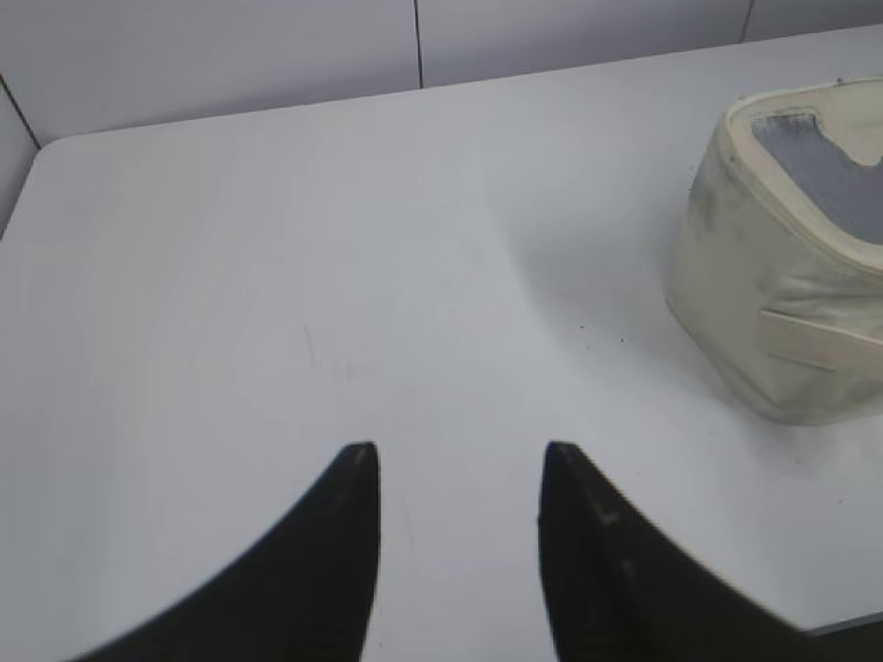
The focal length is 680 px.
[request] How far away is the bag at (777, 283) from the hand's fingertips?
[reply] 295 millimetres away.
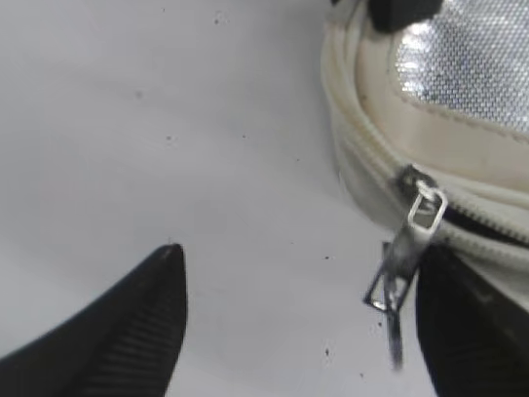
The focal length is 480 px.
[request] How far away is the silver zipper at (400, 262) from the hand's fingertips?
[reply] 26 millimetres away.
